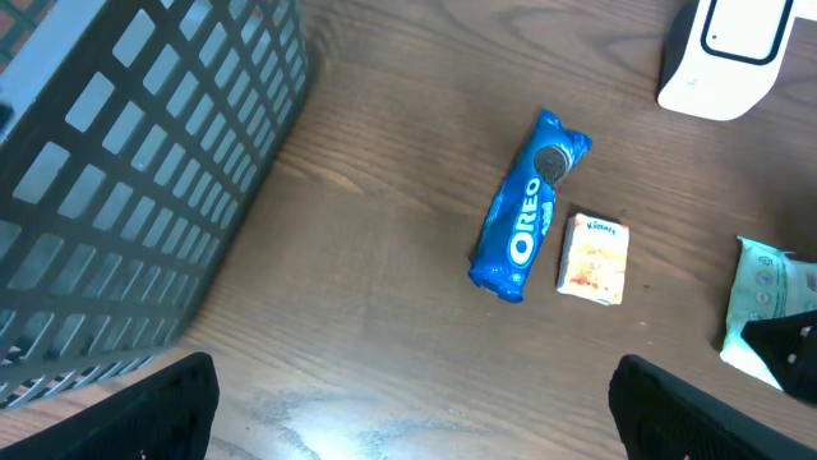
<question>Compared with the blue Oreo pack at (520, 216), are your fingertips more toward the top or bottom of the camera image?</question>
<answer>bottom</answer>
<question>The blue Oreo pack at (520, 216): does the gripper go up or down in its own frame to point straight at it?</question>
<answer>down</answer>
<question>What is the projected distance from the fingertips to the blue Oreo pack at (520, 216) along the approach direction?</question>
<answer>0.282 metres</answer>
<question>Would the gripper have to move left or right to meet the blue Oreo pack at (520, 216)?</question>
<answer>right</answer>
